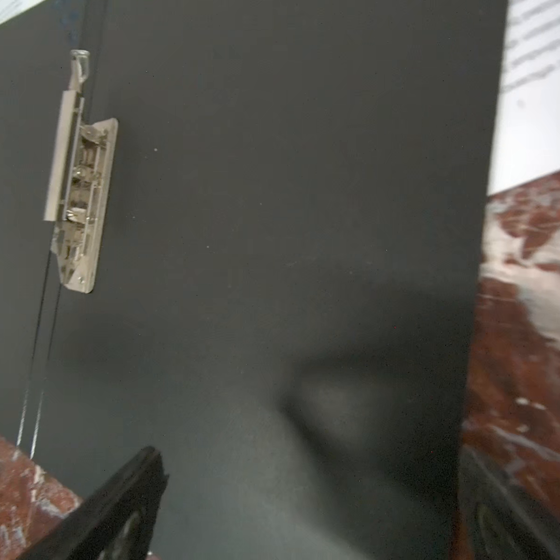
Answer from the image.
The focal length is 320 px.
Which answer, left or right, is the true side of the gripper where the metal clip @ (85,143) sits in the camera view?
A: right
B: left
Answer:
B
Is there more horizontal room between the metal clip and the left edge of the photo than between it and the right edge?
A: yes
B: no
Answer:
B
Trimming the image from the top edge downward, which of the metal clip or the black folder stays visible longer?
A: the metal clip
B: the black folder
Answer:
B
